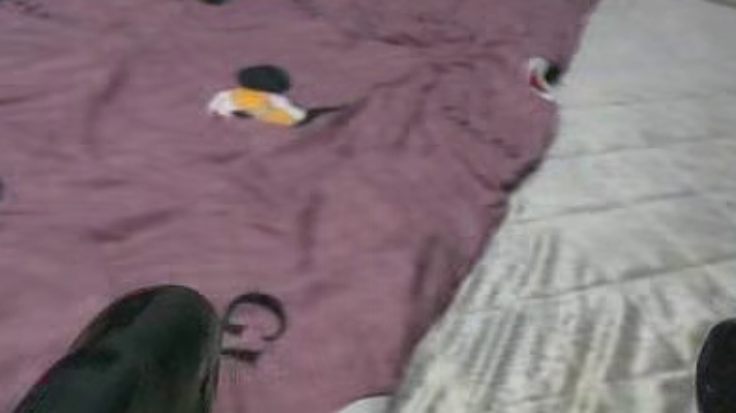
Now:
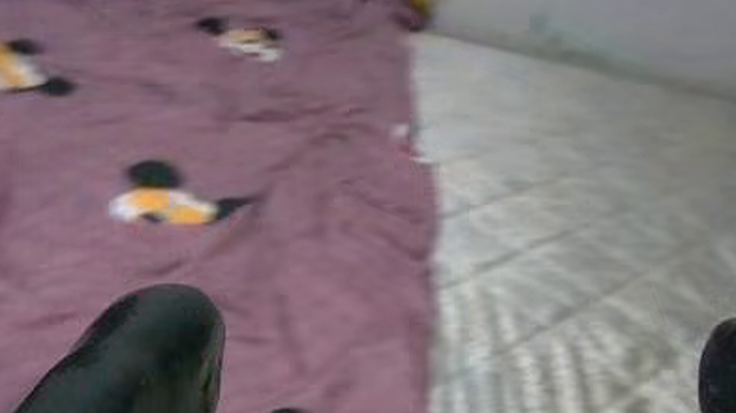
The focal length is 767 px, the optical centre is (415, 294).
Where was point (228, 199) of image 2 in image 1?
[321, 108]
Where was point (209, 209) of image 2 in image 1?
[300, 114]
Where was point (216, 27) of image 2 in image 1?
out of view
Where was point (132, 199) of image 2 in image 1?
[231, 97]
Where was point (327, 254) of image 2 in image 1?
[391, 169]
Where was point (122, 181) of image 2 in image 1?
[231, 80]
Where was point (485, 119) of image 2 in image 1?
[653, 68]
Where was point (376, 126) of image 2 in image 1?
[511, 59]
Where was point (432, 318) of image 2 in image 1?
[483, 248]
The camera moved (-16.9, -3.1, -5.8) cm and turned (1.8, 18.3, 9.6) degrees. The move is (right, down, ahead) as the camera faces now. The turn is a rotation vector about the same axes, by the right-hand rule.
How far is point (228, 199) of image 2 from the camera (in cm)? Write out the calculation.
Same point in image 1: (321, 108)
Lens distortion: small
Without the rotation = (321, 108) rotated by (-1.8, -18.3, -9.6) degrees = (23, 157)
Parallax in x = 23 − 228 = -205 px
Pixels from centre = 23 − 415 = -392 px
Depth = (focal length × move right − pixels from centre × move ahead) ÷ parallax = (767 × (-16.9) − (-392) × (-5.8)) ÷ (-205) = (-12962.3 − 2273.6) ÷ (-205) = -15235.9 ÷ (-205) = 74.3 cm
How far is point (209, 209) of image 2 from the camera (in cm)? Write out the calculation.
Same point in image 1: (300, 114)
Lens distortion: small
Without the rotation = (300, 114) rotated by (-1.8, -18.3, -9.6) degrees = (-1, 166)
Parallax in x = -1 − 209 = -210 px
Pixels from centre = -1 − 415 = -416 px
Depth = (focal length × move right − pixels from centre × move ahead) ÷ parallax = (767 × (-16.9) − (-416) × (-5.8)) ÷ (-210) = (-12962.3 − 2412.8) ÷ (-210) = -15375.1 ÷ (-210) = 73.2 cm
